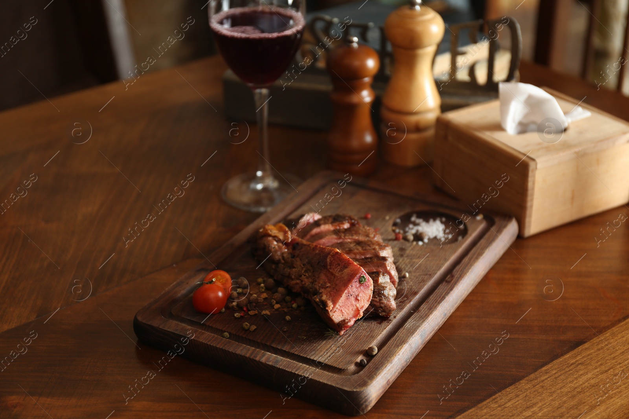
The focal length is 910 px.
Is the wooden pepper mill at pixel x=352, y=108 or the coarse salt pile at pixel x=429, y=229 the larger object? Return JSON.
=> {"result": "wooden pepper mill"}
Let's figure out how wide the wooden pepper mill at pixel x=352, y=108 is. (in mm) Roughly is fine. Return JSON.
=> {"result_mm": 44}
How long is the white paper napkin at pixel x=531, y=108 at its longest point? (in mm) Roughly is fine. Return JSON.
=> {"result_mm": 98}
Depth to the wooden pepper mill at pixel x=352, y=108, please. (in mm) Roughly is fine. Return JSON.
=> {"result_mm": 1036}
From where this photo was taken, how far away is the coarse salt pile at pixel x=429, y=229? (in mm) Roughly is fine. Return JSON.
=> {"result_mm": 952}
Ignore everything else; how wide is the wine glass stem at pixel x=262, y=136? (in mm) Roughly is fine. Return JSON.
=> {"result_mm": 10}
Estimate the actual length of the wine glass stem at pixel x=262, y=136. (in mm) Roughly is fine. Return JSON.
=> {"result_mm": 110}
